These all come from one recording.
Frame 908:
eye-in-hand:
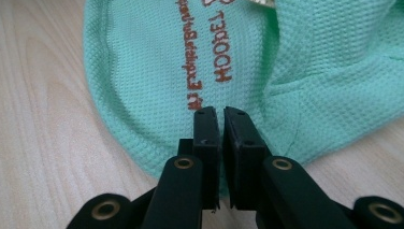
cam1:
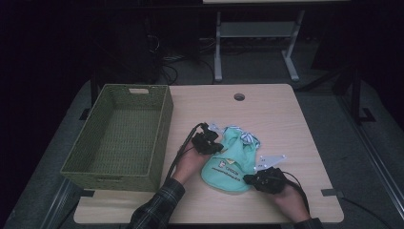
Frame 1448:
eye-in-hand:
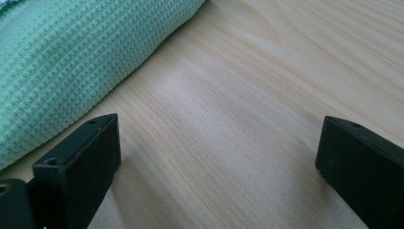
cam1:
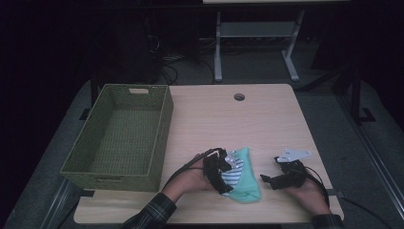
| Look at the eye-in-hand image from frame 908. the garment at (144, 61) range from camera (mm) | 119 |
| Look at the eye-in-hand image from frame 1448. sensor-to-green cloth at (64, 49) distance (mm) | 97 |
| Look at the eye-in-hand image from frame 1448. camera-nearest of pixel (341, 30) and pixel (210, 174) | pixel (210, 174) |
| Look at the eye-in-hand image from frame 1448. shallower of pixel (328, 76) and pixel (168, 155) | pixel (168, 155) |
